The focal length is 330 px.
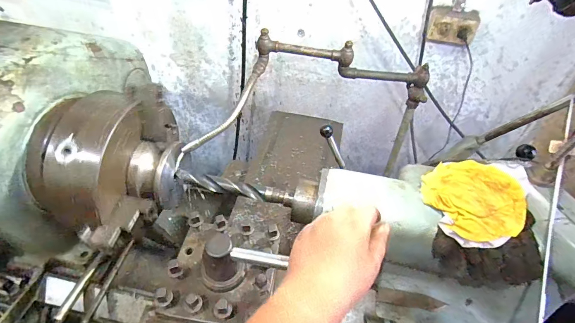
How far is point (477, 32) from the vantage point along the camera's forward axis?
90.1cm

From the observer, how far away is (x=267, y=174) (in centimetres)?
79.2

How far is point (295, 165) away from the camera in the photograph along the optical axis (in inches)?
32.25

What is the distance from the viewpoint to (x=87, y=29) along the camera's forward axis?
3.776ft

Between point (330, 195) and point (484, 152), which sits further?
point (484, 152)

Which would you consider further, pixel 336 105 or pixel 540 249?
pixel 336 105

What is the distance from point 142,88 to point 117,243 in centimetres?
25.9

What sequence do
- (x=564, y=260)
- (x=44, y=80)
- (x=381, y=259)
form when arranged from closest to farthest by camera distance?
(x=381, y=259) < (x=564, y=260) < (x=44, y=80)

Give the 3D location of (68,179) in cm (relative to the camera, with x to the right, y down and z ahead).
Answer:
(-33.7, 2.8, 50.8)

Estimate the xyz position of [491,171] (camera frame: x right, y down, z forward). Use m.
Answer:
(0.339, 0.017, 0.546)

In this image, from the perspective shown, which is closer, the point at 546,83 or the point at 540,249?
the point at 540,249

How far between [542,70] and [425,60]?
12.21 inches

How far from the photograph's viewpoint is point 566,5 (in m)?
0.319

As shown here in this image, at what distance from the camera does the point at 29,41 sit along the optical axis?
22.42 inches

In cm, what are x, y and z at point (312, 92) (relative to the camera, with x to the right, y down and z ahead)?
(8.7, -24.4, 116.0)

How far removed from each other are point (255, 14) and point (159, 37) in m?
0.360

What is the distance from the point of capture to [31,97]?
529mm

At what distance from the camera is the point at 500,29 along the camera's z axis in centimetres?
87.2

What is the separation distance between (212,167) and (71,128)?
3.388ft

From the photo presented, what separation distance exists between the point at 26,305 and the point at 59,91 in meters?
0.416

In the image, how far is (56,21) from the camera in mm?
1159

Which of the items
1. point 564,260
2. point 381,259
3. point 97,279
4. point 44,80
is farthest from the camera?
point 97,279

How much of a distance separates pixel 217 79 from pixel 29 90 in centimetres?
71.5
